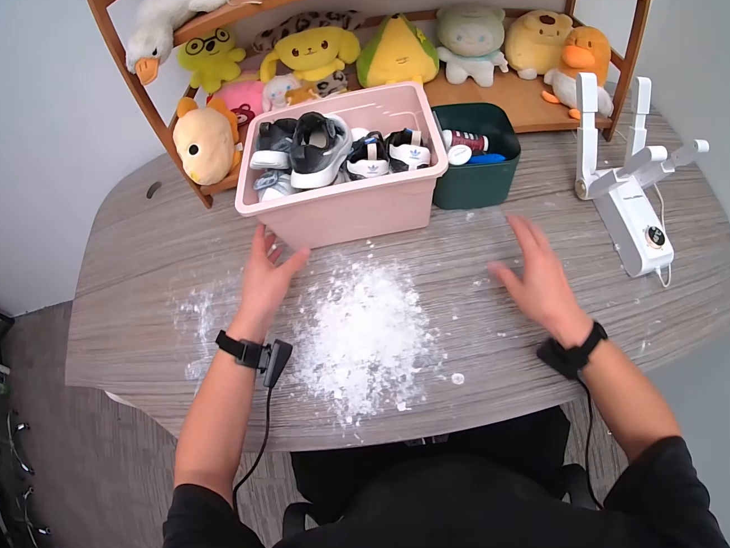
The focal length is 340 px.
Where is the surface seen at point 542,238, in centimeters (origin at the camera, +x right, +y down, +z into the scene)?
(24.6, -4.9, 43.0)

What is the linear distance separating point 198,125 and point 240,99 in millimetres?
178

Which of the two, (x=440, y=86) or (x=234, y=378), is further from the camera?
(x=440, y=86)

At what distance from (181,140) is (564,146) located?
821 mm

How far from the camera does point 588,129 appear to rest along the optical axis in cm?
50.2

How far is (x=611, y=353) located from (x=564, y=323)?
0.078 metres

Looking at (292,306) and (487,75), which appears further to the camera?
(487,75)

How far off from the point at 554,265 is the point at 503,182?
0.213 metres

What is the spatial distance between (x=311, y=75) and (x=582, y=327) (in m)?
0.742

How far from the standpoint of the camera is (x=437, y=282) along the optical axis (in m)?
0.576

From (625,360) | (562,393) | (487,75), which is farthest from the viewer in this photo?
(487,75)

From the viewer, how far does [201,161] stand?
60.5 cm

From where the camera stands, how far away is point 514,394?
1.573ft

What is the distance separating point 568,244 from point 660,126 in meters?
0.633

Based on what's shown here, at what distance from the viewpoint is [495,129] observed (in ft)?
1.943

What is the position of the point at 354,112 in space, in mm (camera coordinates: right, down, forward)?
(-27, -301, 593)

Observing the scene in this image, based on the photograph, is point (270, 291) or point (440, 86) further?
point (440, 86)

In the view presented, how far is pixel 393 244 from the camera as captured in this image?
0.621 m

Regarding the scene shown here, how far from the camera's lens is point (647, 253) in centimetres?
45.2

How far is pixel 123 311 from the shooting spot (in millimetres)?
686

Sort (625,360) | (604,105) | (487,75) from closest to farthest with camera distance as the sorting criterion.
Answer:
(625,360), (604,105), (487,75)

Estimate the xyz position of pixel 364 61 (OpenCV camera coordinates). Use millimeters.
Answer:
(-14, -497, 696)

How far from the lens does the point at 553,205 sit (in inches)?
23.45
